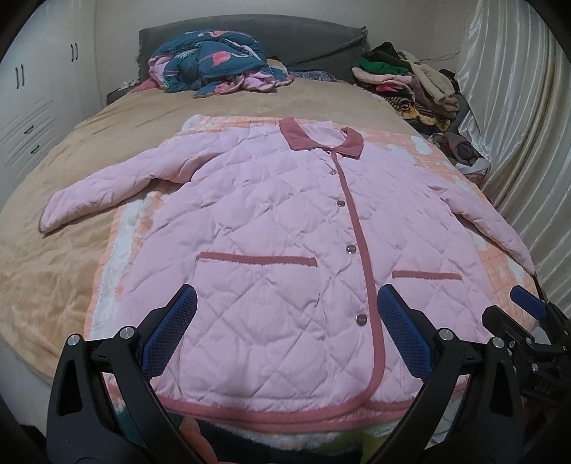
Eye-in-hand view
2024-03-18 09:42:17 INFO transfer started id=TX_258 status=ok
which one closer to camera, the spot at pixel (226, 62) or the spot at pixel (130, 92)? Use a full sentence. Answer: Out of the spot at pixel (226, 62) and the spot at pixel (130, 92), closest to the camera is the spot at pixel (226, 62).
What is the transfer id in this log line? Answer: TX_258
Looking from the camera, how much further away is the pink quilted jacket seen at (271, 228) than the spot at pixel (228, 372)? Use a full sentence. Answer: The extra depth of the pink quilted jacket seen at (271, 228) over the spot at pixel (228, 372) is 0.134m.
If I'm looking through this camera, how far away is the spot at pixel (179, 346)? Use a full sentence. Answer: Judging by eye, the spot at pixel (179, 346) is 0.180m from the camera.
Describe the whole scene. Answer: A light pink jacket with darker pink trim is laid flat on a bed with its sleeves stretched out. Behind it are a crumpled blue patterned cloth and a pile of folded clothes, with a grey headboard at the back, white cabinets on the left and a pale curtain on the right. Black gripper parts show at the bottom of the view.
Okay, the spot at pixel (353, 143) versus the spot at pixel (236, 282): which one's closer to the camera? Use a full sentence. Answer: In this photo, of the spot at pixel (353, 143) and the spot at pixel (236, 282), the one closer to the camera is the spot at pixel (236, 282).
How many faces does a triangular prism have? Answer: A triangular prism has five faces.
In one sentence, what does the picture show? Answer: It shows a bedroom where a garment has been laid out flat on the bed in front of a robot-style gripper, with heaps of other fabric near the headboard.
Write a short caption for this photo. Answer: A pale pink jacket lies spread out on a bed, with piles of clothes behind it.
